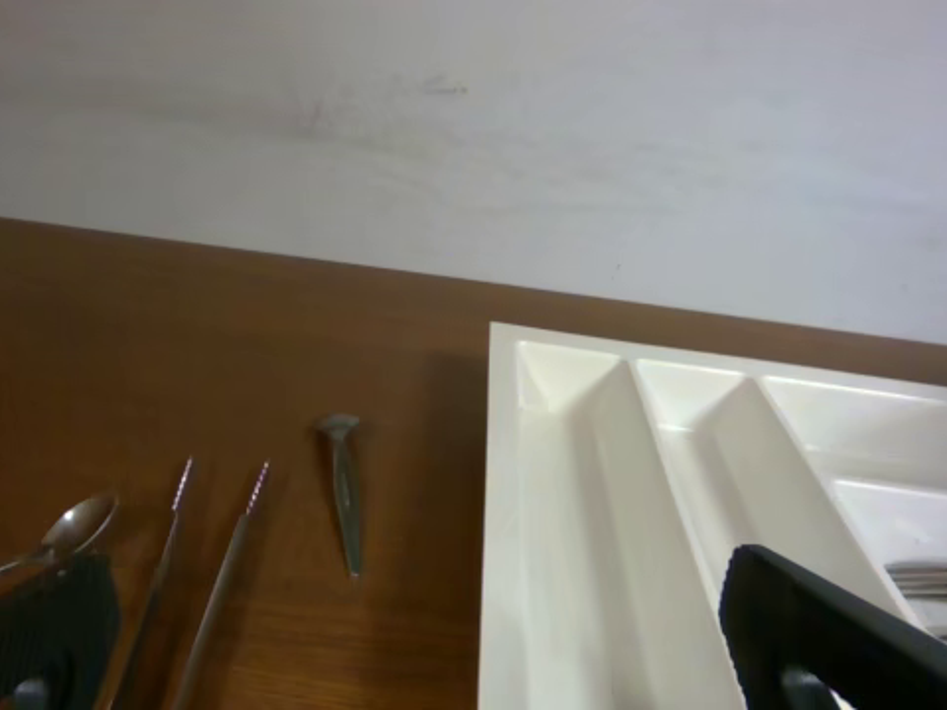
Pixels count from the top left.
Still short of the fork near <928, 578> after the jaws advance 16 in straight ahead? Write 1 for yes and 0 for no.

0

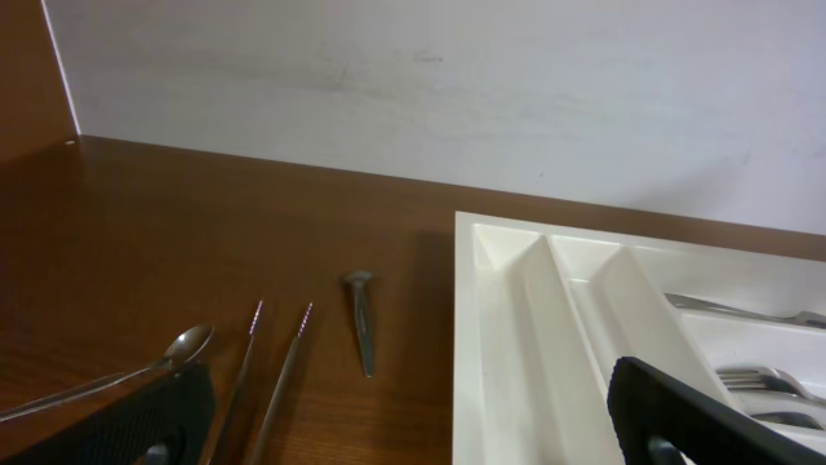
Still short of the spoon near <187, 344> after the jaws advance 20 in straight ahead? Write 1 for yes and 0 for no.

0

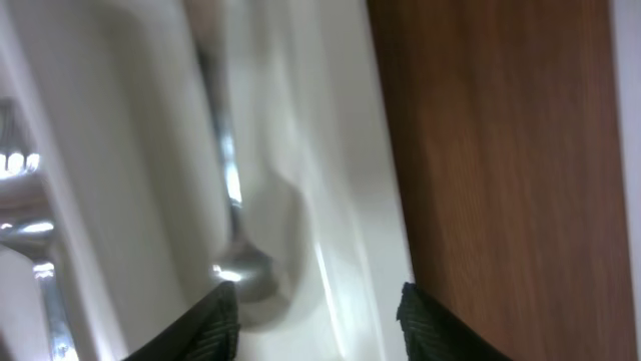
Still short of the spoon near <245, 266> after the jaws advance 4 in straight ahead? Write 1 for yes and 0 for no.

0

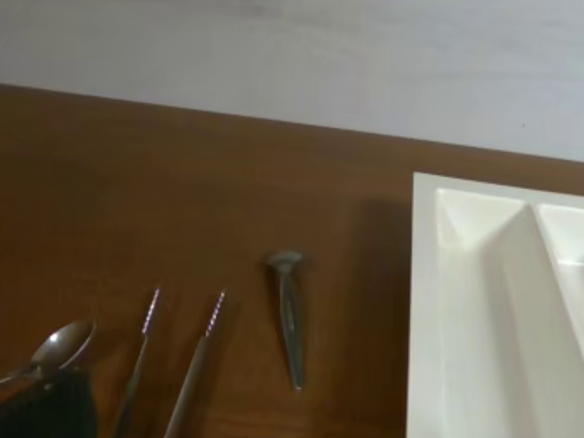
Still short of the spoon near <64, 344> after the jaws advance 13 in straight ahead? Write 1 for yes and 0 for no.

0

